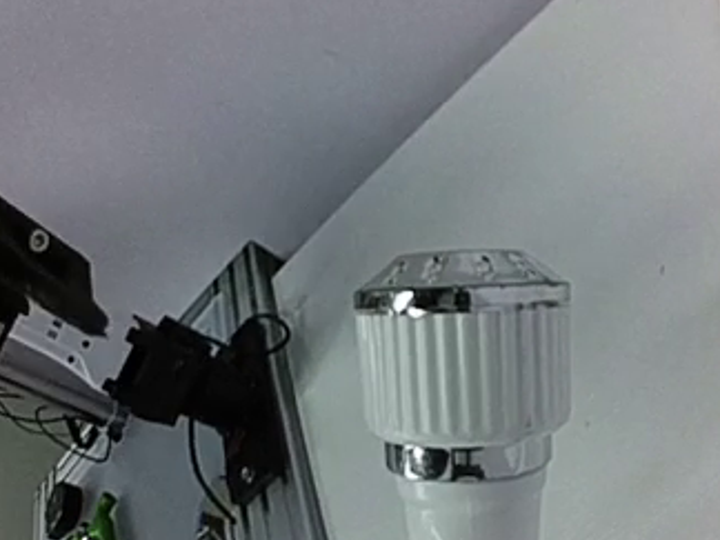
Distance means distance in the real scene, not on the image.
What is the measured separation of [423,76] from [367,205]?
0.141 meters

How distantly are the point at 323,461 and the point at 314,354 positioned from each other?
0.380ft

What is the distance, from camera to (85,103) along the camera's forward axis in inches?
27.66

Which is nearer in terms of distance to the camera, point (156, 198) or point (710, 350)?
point (710, 350)

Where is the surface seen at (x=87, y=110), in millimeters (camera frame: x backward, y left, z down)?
(-706, 266, -155)

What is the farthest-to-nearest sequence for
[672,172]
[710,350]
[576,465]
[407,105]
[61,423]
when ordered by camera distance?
[61,423] → [407,105] → [672,172] → [576,465] → [710,350]

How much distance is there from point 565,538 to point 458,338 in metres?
0.389

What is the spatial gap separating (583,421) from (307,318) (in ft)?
1.156

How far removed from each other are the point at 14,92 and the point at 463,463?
27.96 inches

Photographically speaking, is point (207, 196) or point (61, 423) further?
point (61, 423)

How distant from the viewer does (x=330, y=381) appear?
678 millimetres

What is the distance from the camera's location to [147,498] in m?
0.821

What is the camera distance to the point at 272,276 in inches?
32.82

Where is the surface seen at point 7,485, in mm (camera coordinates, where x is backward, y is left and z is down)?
(-1569, 807, 467)

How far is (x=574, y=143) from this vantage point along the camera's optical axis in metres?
0.584

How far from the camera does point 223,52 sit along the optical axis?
2.301ft

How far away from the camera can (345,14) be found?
2.299 ft

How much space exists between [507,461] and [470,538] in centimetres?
1.1

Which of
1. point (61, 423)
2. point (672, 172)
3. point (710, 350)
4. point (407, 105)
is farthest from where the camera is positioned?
point (61, 423)

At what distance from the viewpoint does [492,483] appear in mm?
88

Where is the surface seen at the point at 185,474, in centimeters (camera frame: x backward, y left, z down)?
(-77.7, 18.7, 21.2)

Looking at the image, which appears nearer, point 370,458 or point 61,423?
point 370,458

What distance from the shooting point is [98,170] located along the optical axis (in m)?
0.748
